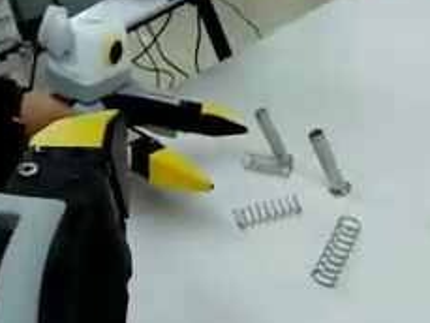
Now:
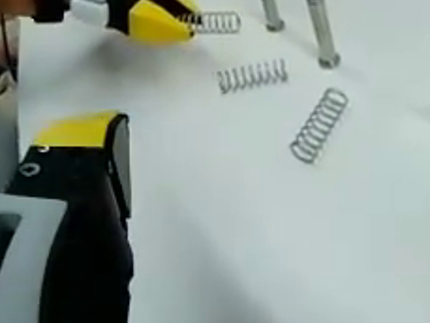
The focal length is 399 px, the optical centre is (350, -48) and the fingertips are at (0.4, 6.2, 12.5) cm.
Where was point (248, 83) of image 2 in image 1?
[264, 219]
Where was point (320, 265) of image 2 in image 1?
out of view
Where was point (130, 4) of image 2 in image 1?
[151, 150]
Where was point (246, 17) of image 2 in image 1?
[255, 156]
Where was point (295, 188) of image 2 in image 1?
[321, 311]
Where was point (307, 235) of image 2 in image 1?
out of view
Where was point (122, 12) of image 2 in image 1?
[144, 157]
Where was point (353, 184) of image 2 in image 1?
[375, 301]
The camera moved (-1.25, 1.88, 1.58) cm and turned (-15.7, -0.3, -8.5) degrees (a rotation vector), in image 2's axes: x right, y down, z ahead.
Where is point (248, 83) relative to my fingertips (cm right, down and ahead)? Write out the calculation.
Match in image 1: (264, 219)
Lens distortion: too large to triangulate
Depth: about 27.8 cm
Right of the camera: about -7.5 cm
Down from the camera: about 9.7 cm
Offset = (right, down, depth) - fingertips = (-7.5, 9.7, 27.8) - (0.4, 6.2, 12.5) = (-7.9, 3.5, 15.3) cm
Would the fingertips close on that exact spot? no
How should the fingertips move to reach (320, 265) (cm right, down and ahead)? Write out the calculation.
Match in image 1: out of view, so can't triangulate
Depth: about 14.3 cm
Right of the camera: about -1.4 cm
Down from the camera: about 14.6 cm
Offset = (right, down, depth) - fingertips = (-1.4, 14.6, 14.3) - (0.4, 6.2, 12.5) = (-1.8, 8.4, 1.8) cm
Would the fingertips close on that exact spot? no
